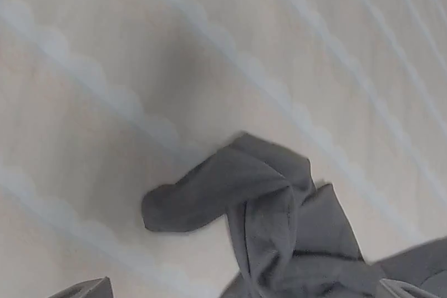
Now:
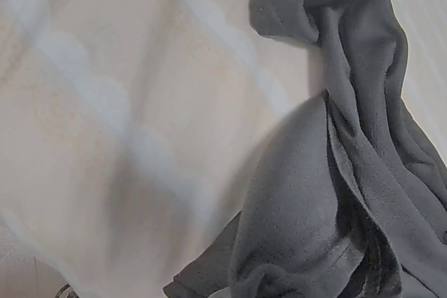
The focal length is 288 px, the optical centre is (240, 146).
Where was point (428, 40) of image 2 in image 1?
[394, 92]
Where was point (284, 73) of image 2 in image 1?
[182, 258]
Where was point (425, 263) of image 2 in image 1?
out of view
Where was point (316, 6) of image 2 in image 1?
[200, 211]
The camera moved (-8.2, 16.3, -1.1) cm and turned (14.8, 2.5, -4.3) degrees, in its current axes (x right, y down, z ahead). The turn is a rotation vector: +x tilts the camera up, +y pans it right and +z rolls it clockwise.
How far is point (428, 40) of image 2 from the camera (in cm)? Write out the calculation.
Same point in image 1: (394, 92)
Lens distortion: too large to triangulate
Estimated depth ~ 31.1 cm
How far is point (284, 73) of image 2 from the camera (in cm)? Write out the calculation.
Same point in image 1: (182, 258)
Lens distortion: too large to triangulate
Estimated depth ~ 17.3 cm
